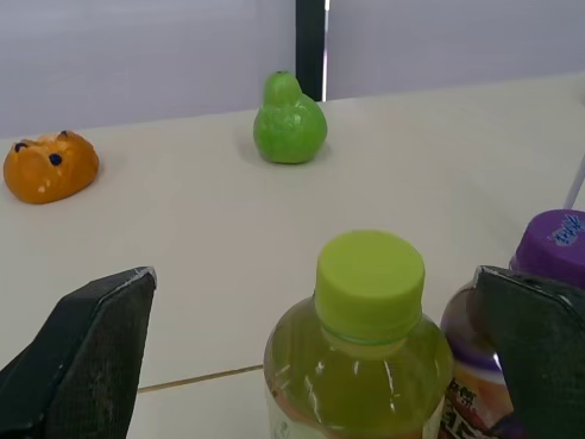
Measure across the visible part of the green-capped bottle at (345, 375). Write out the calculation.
Physical span ~ 5.7 cm
Opposite edges: (264, 375), (451, 375)
Span in the image = 451 - 264 = 187 px
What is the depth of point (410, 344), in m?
0.13
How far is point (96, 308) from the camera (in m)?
0.07
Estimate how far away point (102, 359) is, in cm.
7.1
